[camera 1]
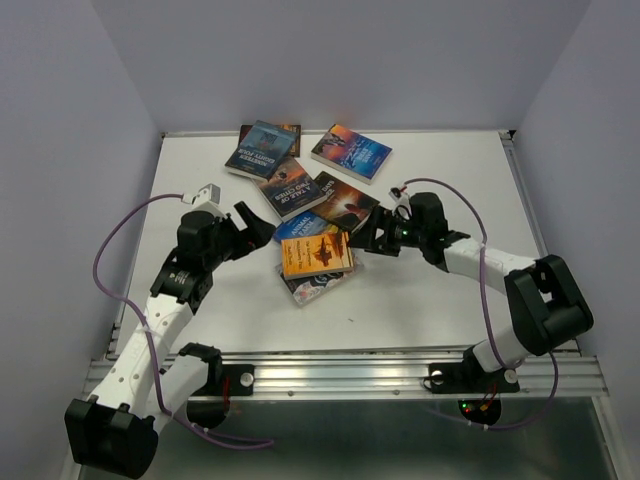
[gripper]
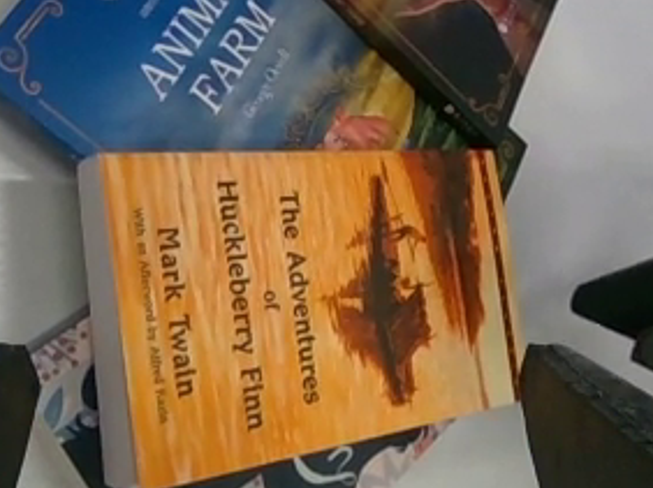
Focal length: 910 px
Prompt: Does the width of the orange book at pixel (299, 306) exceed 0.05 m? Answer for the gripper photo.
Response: Yes.

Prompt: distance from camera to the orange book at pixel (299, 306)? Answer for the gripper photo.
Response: Looks like 0.314 m.

